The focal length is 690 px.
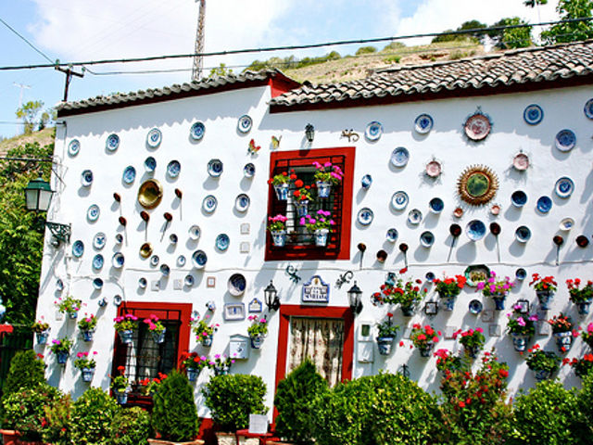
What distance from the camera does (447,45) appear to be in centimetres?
3756

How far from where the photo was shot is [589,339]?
9.52m

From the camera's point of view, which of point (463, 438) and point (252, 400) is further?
point (252, 400)

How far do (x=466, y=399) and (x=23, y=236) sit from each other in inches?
469

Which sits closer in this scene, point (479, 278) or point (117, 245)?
point (479, 278)

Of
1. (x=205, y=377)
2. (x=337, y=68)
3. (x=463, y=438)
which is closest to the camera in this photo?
(x=463, y=438)

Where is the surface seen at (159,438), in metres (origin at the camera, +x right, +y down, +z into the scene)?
(-2.32, 3.67, 11.76)

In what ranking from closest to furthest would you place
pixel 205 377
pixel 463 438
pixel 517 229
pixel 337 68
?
pixel 463 438 < pixel 517 229 < pixel 205 377 < pixel 337 68

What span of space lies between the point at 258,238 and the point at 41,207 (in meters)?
4.22

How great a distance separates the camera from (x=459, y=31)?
29.1 feet

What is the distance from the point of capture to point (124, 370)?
43.5 ft

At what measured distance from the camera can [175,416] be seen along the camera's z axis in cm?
1159

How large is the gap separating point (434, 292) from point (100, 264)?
681 cm

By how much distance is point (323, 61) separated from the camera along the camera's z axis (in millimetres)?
45688

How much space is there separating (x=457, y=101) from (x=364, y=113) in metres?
1.63

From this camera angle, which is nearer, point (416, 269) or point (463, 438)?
point (463, 438)

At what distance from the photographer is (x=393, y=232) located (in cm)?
1144

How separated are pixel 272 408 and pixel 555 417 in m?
5.13

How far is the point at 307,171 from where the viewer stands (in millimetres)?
12656

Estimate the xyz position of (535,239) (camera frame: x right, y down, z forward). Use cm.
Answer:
(359, 26, 1043)

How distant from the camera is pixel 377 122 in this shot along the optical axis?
39.1 ft

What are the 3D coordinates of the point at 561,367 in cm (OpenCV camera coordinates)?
(377, 206, 985)

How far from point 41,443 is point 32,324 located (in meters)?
4.05
